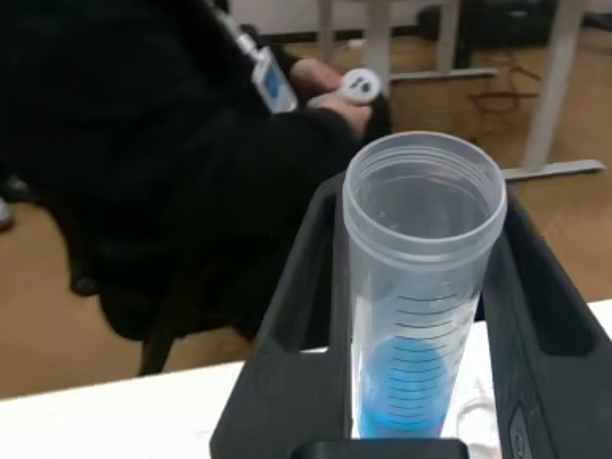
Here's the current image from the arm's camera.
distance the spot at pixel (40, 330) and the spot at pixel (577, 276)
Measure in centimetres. 146
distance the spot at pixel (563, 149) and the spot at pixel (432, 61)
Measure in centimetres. 105
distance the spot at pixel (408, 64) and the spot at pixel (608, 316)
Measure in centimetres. 253
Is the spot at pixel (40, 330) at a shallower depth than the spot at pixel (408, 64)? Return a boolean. true
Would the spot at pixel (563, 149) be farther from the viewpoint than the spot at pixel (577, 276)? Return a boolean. true
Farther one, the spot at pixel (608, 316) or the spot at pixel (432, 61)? spot at pixel (432, 61)
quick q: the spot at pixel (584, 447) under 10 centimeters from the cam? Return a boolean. true
